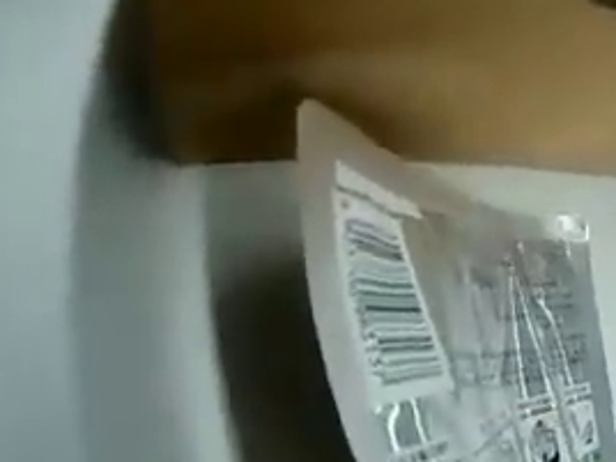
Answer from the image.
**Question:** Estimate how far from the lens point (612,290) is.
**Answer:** Its depth is about 0.139 metres.

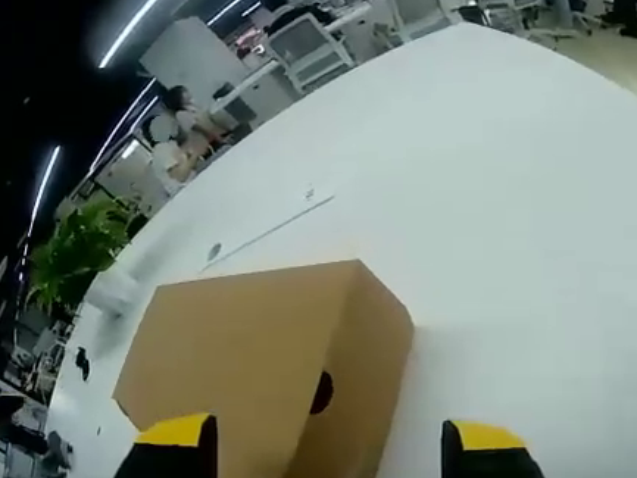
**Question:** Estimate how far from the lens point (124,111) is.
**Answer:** Its depth is about 4.363 metres.

